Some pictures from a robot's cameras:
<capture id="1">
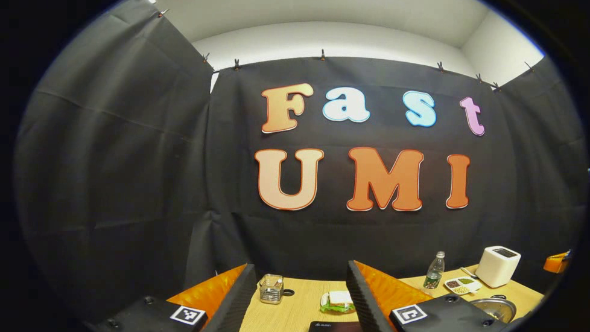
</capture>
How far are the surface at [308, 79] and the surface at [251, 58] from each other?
~46.1 centimetres
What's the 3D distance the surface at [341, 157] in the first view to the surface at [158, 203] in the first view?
~75.8 centimetres
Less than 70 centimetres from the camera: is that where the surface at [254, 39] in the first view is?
no
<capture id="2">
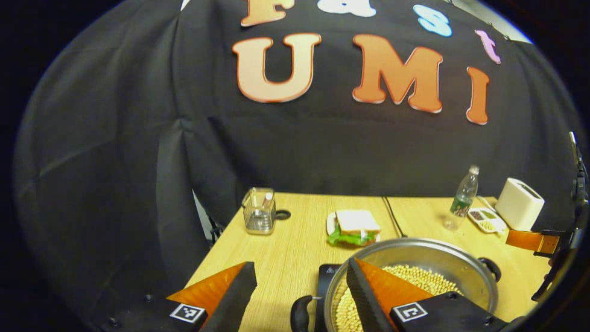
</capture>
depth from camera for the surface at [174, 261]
~51.1 centimetres
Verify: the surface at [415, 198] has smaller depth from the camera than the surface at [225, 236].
no
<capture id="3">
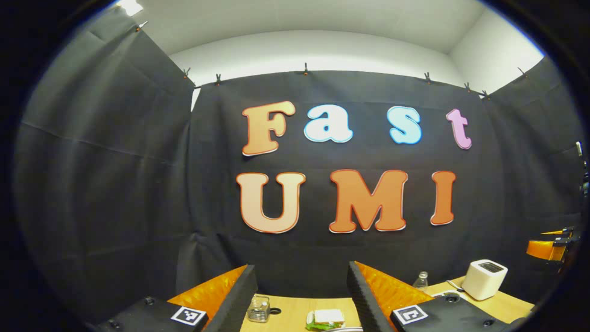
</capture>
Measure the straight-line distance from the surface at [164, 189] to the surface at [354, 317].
~93.9 centimetres
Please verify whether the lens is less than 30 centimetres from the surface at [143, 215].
no
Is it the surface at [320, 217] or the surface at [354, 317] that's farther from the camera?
the surface at [320, 217]
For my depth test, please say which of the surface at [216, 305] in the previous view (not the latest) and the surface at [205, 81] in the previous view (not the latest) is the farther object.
the surface at [205, 81] in the previous view (not the latest)
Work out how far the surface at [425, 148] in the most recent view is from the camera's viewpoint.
~80.7 centimetres
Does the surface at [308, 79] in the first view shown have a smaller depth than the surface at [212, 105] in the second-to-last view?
no
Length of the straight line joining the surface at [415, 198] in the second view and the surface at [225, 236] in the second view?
~66.7 centimetres
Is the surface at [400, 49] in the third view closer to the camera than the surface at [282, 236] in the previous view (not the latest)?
no
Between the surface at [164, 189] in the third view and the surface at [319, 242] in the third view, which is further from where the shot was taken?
the surface at [319, 242] in the third view
